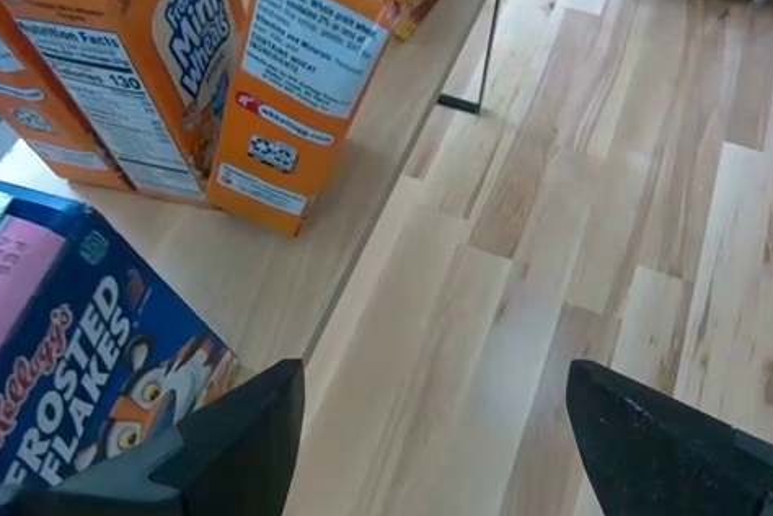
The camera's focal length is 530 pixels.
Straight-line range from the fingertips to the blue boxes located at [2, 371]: 0.090 meters.
